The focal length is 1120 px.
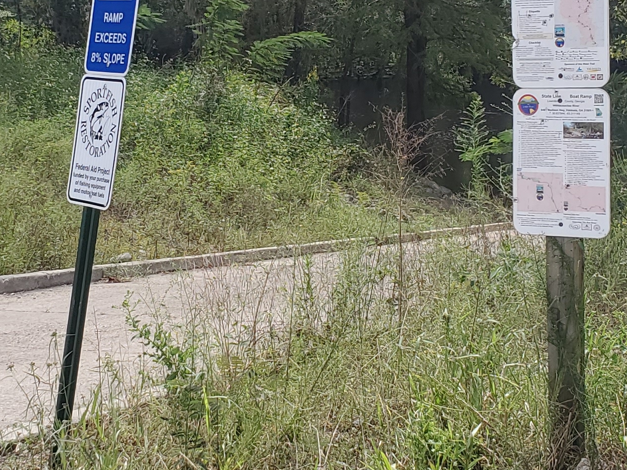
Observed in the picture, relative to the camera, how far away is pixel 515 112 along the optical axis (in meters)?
4.44

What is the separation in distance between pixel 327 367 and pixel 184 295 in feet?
10.4

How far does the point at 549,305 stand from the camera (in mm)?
4462

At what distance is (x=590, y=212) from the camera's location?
14.0ft

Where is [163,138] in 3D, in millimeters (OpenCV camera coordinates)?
(-2254, -1456, 16729)

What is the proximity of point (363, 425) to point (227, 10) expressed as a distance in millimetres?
18781

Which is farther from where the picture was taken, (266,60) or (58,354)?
(266,60)

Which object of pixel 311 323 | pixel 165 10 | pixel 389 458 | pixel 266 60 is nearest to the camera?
pixel 389 458

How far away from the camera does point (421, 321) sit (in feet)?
20.0

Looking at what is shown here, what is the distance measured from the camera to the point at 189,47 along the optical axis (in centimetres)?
2951

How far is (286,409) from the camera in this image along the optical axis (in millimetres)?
4717

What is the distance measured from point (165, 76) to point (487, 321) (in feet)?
55.5

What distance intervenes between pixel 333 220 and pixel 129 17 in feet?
30.0

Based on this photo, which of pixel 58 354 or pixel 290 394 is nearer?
pixel 290 394

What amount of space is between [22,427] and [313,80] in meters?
19.6

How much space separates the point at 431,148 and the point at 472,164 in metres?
11.6

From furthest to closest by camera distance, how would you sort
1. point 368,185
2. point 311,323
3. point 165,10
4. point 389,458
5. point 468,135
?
1. point 165,10
2. point 368,185
3. point 468,135
4. point 311,323
5. point 389,458

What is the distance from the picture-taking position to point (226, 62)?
2067cm

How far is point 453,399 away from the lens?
474 cm

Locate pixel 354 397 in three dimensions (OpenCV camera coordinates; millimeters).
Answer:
(177, 712, 4971)

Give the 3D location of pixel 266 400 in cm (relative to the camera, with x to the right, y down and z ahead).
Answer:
(-20, 70, 483)

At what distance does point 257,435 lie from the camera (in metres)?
4.59
